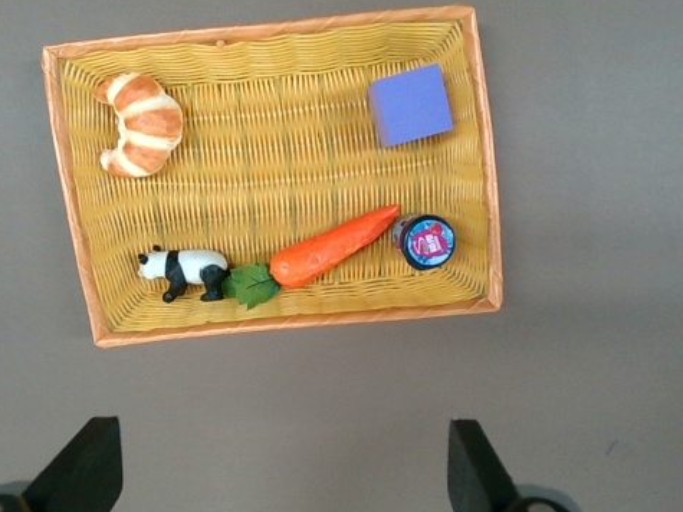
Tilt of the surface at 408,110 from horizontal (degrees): 2
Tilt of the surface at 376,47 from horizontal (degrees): 64
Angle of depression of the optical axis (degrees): 81
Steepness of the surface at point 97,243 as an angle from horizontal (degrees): 67
